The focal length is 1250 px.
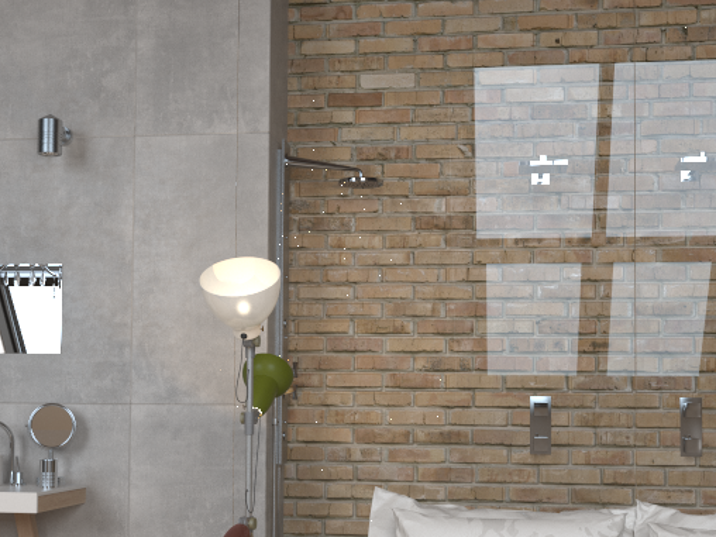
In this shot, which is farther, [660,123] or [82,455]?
[82,455]

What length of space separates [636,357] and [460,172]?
889 millimetres

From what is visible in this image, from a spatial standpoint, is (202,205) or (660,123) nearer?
(660,123)

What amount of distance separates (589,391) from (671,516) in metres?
0.53

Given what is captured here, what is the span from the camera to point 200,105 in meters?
5.27

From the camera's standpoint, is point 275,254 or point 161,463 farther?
point 161,463

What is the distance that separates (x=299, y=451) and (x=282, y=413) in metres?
0.15

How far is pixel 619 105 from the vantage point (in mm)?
4435

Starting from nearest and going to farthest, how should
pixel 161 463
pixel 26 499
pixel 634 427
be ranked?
1. pixel 634 427
2. pixel 26 499
3. pixel 161 463

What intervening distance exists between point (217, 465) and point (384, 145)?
153 cm

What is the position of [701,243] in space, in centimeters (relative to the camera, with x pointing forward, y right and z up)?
(435, 117, 8)

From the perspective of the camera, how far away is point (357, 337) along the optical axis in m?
4.45

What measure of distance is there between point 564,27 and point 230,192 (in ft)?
5.06

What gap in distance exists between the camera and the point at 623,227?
4.38 m

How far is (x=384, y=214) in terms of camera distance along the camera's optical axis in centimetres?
449

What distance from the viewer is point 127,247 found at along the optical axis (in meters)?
5.24

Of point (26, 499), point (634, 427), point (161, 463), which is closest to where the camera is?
point (634, 427)

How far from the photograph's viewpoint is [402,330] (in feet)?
14.5

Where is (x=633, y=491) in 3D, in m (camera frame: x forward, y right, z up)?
(4.28, 0.94, -0.76)

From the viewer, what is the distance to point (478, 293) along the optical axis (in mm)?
4417

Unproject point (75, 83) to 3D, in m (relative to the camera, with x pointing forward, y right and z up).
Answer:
(5.35, -1.21, 0.79)

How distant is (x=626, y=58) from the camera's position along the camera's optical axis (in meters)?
4.45

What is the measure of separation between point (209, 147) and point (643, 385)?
206 centimetres
